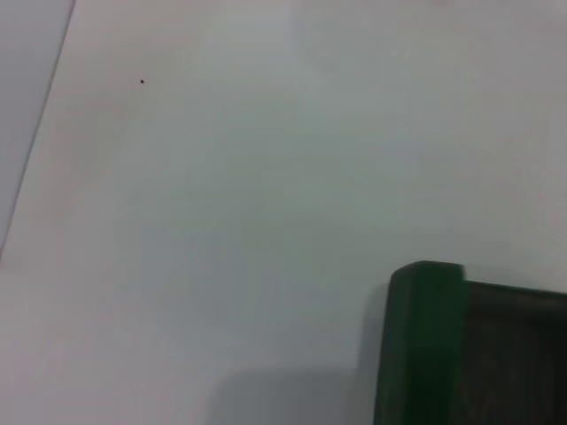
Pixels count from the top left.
The surface at (288, 356) — depth?
Options: 186 millimetres | 130 millimetres | 266 millimetres | 381 millimetres
Answer:
266 millimetres
From the surface at (59, 189), how far is the surface at (244, 214)?
Options: 220 millimetres | 122 millimetres | 68 millimetres | 394 millimetres
Answer:
122 millimetres
Tell me the distance from the viewpoint to the surface at (59, 189).
Options: 331 millimetres | 541 millimetres | 885 millimetres | 1446 millimetres
Answer:
331 millimetres
how far away is the surface at (244, 214) from the camera in this shot
Options: 479 millimetres | 291 millimetres
Answer:
291 millimetres
How much is the distance from the surface at (246, 305) to the surface at (397, 77)?
Options: 276 millimetres | 142 millimetres | 536 millimetres | 1044 millimetres
Answer:
142 millimetres
is the surface at (260, 118) closer than 200 millimetres to the camera
Options: No | Yes
Answer:
No
